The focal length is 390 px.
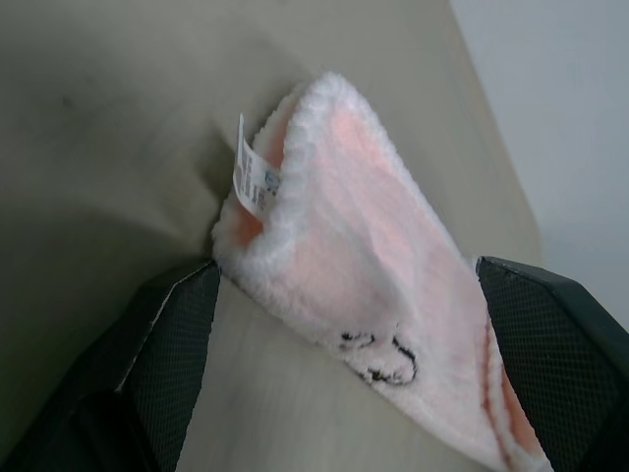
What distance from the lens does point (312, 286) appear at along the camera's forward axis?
0.117 m

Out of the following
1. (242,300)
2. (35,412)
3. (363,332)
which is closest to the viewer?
(35,412)

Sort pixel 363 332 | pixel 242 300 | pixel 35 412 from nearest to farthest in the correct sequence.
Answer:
pixel 35 412 < pixel 242 300 < pixel 363 332

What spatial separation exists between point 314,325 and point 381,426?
61 millimetres

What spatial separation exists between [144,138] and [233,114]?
0.031 meters

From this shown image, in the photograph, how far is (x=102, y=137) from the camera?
83 millimetres

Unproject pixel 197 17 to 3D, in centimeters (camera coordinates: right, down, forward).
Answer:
(-3.4, -6.5, 11.3)

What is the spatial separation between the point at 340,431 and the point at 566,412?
0.263 feet

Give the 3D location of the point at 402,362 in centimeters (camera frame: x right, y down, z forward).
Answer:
(3.5, 5.0, 15.3)

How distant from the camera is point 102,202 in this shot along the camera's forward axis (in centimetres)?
8.0

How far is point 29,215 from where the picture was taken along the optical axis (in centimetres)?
7.0

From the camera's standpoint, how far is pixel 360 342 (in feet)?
0.444

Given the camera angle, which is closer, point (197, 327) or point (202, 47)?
point (197, 327)

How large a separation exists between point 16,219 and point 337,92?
0.100m

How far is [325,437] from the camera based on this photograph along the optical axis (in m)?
0.124

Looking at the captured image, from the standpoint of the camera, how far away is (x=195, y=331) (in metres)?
0.081

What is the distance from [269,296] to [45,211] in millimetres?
56

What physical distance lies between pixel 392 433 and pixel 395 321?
47mm

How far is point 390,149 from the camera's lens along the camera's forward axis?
0.170 m

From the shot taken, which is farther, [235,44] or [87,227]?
[235,44]

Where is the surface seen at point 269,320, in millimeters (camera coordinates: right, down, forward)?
(-13, 24, 112)

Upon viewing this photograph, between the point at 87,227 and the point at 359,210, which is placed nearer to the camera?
the point at 87,227

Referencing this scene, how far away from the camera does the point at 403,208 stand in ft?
0.602
